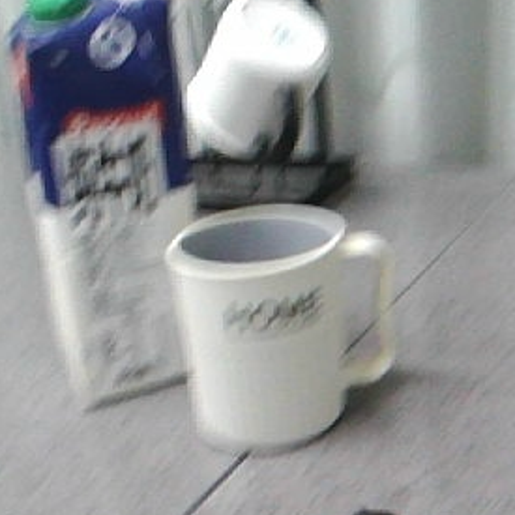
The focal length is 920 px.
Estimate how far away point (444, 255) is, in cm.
67.0
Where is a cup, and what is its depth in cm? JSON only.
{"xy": [257, 274], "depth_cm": 40.6}
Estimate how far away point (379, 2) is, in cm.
83.2
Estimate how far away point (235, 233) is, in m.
0.46
